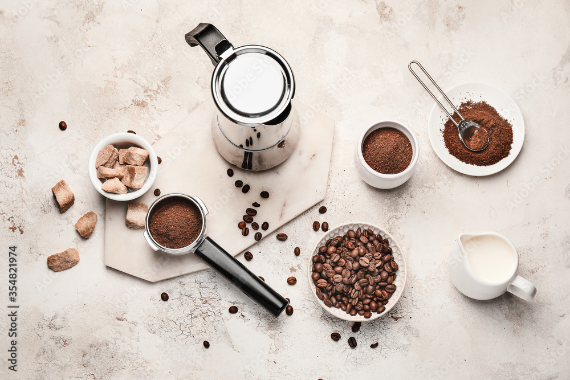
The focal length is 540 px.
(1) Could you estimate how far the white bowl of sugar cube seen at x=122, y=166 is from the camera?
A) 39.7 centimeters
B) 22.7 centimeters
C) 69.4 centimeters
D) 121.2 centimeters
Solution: C
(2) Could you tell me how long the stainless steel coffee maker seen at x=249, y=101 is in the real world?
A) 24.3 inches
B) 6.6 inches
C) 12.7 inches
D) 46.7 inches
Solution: B
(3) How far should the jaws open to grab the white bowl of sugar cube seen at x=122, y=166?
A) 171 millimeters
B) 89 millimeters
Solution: B
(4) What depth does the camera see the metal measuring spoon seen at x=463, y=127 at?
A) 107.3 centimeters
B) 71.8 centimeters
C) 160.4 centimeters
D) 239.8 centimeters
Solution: B
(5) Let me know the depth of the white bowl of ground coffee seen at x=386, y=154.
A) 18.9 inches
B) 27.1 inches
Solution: B
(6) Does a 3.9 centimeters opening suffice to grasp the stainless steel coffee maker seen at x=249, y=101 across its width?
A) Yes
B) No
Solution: B
